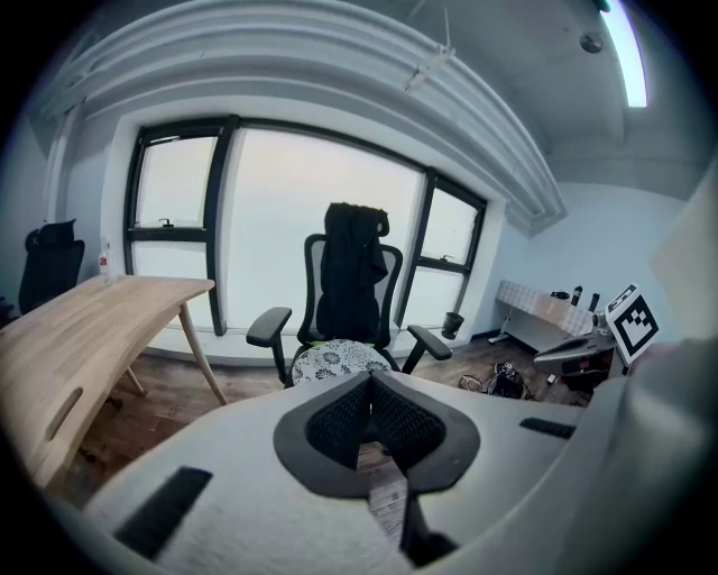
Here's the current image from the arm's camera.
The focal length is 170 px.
- What distance separates the cushion from the camera? (in meters)
Write 'missing' for anything that's not in the picture.
- 0.70 meters.
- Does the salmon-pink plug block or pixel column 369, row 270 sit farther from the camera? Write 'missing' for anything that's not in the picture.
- missing
